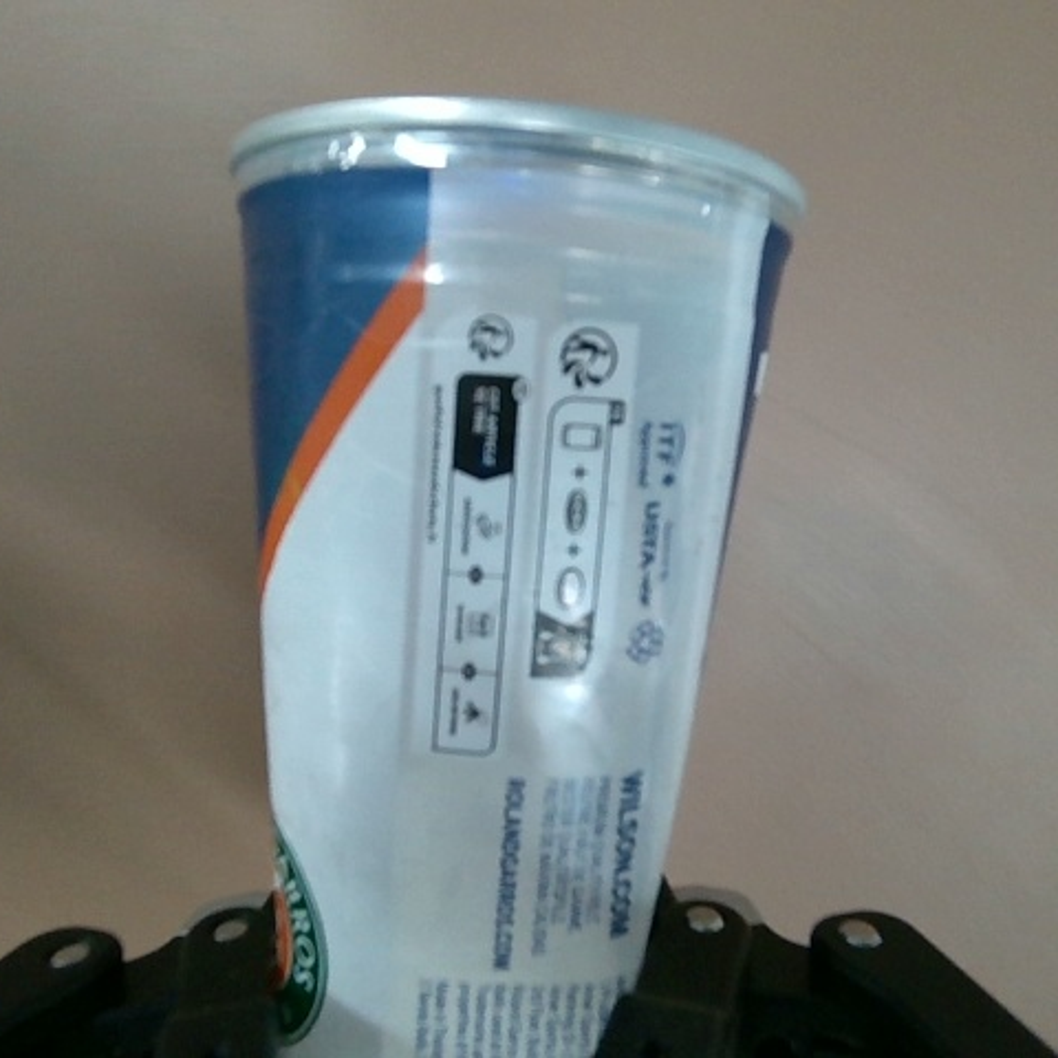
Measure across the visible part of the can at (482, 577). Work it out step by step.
Real size ≈ 5.6 cm
Opposite edges: (261, 577), (717, 577)
Size in the image = 717 - 261 = 456 px
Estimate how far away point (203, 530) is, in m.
0.284
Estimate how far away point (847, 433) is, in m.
0.266
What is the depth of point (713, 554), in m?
0.107
